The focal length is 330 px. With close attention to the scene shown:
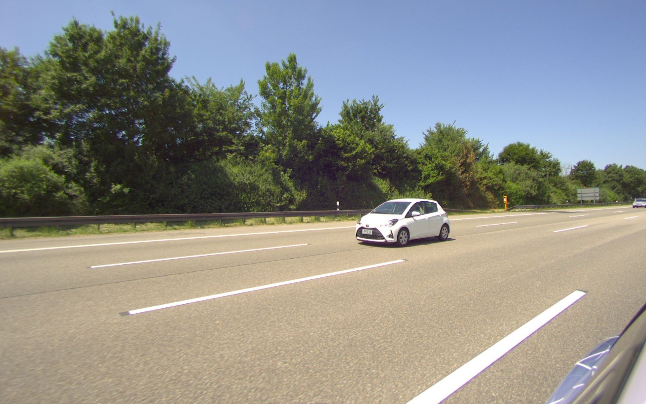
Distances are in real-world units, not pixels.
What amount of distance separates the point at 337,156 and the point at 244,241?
22034 millimetres

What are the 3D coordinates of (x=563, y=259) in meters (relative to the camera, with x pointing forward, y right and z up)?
(8.19, 6.01, -1.45)

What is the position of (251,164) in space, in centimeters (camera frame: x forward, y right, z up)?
(2755, -558, 263)

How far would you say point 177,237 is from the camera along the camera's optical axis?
12157mm

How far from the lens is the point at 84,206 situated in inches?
729

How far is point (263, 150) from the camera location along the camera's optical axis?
26807 mm

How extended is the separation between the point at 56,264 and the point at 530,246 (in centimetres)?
1283

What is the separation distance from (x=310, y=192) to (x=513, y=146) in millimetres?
52374

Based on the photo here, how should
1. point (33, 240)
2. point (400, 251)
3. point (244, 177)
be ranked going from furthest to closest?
point (244, 177)
point (33, 240)
point (400, 251)

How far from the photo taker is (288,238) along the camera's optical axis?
40.4 ft

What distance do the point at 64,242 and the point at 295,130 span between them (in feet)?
78.4

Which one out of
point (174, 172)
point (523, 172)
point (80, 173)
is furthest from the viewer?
point (523, 172)

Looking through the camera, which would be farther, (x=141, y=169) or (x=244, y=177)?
(x=244, y=177)

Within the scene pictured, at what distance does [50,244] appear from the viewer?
34.3ft

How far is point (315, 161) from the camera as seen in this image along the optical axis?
3246cm

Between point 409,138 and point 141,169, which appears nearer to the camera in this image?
point 141,169

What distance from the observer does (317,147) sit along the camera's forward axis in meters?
28.8

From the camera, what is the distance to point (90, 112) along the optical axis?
19017 millimetres

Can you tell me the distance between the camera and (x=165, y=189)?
21.9 meters

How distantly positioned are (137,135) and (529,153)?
6520 cm

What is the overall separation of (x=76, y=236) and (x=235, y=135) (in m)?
18.6

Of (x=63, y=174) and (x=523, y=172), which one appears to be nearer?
(x=63, y=174)

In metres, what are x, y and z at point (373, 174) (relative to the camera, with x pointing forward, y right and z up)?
(38.23, 6.27, 2.64)
